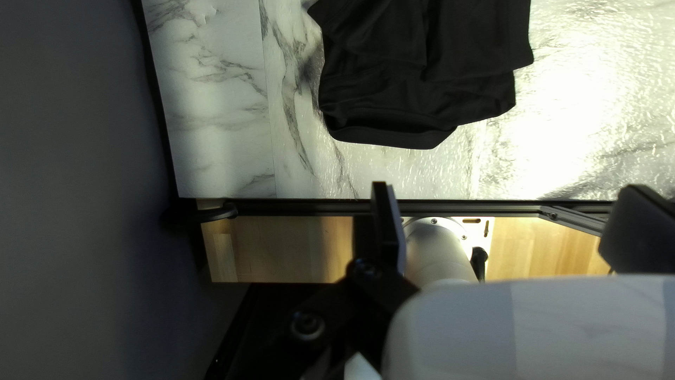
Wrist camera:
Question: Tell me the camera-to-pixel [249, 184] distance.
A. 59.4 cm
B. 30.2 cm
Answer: A

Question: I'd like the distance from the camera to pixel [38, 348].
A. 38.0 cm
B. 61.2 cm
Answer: A

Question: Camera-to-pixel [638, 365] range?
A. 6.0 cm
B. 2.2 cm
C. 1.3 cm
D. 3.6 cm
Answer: A

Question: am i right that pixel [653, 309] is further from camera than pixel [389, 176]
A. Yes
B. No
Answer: B

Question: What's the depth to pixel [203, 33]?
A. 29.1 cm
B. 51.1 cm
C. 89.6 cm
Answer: B

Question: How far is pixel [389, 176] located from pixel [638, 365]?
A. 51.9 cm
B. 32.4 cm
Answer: A

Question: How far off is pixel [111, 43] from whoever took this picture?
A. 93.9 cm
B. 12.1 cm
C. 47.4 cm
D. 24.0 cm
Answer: C

